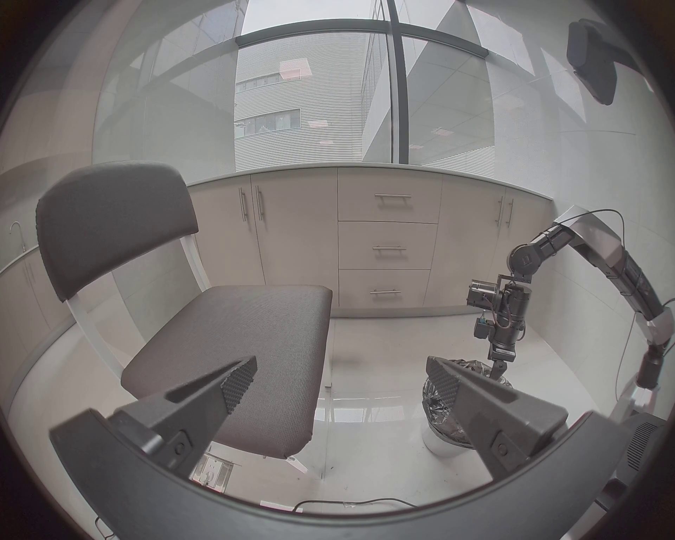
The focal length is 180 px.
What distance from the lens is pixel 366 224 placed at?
0.75 m

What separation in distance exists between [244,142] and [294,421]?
1.56 meters

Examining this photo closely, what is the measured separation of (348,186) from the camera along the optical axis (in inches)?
27.20

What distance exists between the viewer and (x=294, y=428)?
0.535ft

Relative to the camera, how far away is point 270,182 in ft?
2.26

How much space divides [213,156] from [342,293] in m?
1.16

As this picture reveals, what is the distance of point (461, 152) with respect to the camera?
1.00m

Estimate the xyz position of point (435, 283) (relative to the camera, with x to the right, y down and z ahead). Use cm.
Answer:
(49.9, 6.7, 86.1)

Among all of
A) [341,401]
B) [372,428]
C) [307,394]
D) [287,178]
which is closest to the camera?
[307,394]

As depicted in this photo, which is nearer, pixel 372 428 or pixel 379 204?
pixel 372 428

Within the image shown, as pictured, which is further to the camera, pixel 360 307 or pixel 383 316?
pixel 383 316

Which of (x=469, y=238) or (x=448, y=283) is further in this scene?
(x=448, y=283)

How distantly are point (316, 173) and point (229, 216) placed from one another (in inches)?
17.37

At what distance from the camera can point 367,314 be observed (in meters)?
1.02

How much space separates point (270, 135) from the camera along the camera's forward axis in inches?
41.43

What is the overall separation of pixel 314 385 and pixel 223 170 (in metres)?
1.38

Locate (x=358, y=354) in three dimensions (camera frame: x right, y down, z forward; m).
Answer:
(0.095, 0.388, 0.788)

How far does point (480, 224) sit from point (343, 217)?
664 millimetres

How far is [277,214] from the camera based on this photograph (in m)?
0.75

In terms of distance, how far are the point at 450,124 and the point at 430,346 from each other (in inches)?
56.63

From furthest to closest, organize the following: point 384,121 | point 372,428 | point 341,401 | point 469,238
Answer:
1. point 384,121
2. point 469,238
3. point 341,401
4. point 372,428

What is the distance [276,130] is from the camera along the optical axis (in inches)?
40.84

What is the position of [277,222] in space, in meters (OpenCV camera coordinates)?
(-0.265, -0.212, 0.760)
